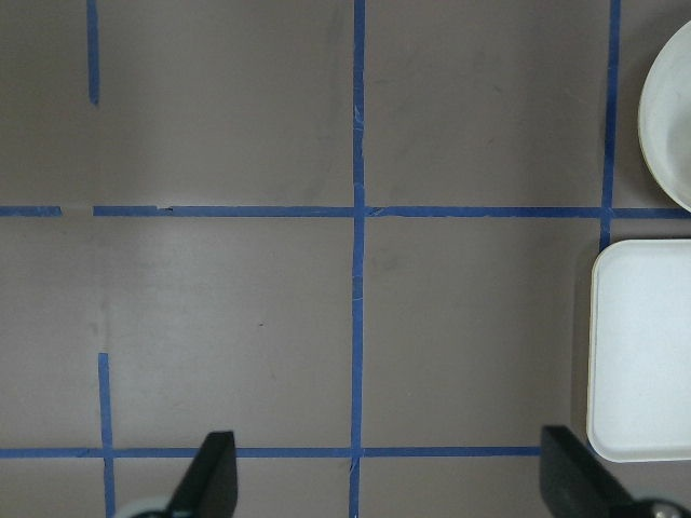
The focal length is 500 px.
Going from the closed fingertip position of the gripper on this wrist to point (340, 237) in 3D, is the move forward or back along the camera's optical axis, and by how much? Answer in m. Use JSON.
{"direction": "forward", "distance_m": 0.319}

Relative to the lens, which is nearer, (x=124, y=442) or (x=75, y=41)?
(x=75, y=41)

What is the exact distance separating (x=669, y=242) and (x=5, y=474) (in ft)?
2.267

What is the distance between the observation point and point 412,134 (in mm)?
470

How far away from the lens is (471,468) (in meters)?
0.504

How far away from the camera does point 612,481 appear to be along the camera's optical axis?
11.5 cm

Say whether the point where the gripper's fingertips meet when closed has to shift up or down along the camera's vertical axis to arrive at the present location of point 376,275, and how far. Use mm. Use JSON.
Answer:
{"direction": "up", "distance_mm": 41}

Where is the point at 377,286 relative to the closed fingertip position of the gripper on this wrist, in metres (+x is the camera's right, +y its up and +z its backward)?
(0.014, 0.030, -0.324)

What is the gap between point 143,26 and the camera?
456 mm

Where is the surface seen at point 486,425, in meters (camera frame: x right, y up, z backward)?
(0.134, -0.171, -0.500)

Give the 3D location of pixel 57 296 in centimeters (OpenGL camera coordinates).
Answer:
(-28.3, -3.9, -47.8)

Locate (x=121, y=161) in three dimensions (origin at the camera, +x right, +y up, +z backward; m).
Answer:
(-0.216, 0.088, -0.467)

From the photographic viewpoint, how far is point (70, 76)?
459 mm

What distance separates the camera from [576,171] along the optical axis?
47.6 cm

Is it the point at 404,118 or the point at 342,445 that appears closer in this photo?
the point at 404,118

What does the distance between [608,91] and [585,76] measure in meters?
0.026

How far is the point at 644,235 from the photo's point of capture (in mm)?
484

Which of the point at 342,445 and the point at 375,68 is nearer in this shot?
the point at 375,68

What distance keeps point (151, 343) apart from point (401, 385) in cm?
24.7

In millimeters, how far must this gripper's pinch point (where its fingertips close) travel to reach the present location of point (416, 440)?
367

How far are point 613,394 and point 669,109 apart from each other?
0.280m

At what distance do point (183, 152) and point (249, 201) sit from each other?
7.6cm

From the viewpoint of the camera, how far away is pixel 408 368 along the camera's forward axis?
492 millimetres

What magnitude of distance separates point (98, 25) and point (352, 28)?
23.2 cm

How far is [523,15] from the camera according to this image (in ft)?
1.512
